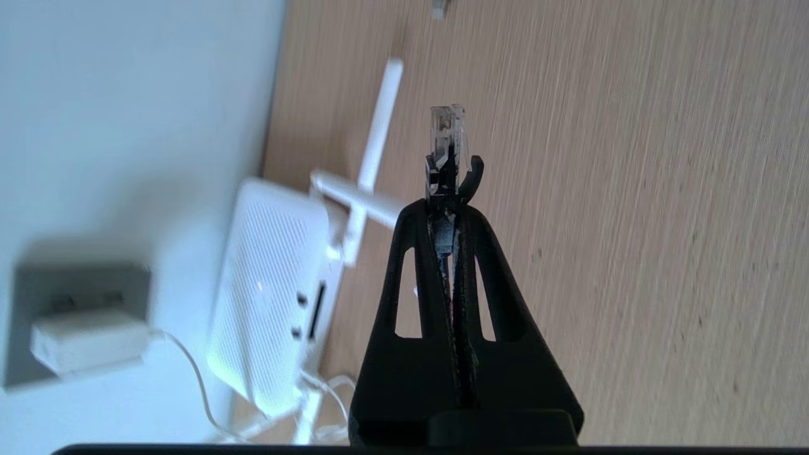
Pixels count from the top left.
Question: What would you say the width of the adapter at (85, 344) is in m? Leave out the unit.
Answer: 0.046

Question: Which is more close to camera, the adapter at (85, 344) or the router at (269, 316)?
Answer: adapter

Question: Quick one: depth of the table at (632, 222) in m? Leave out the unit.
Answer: 0.262

